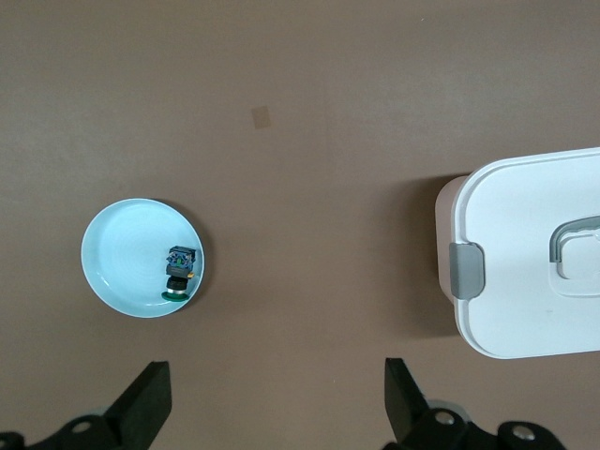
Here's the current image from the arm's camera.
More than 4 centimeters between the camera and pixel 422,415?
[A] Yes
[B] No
A
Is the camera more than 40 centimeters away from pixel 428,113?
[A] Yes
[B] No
A
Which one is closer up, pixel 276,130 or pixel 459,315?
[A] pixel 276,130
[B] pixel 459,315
B
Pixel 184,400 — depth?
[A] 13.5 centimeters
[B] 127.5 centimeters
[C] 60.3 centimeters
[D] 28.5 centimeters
C
